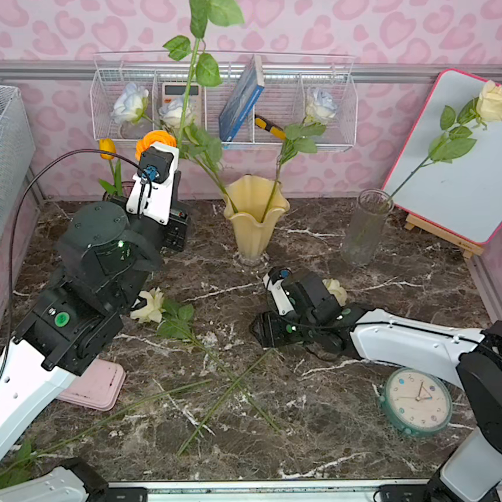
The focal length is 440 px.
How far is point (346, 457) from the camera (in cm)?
80.7
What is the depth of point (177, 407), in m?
0.865
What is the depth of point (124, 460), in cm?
80.7
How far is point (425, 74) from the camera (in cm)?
97.3
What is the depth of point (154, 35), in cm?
93.5
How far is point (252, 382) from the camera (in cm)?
89.9
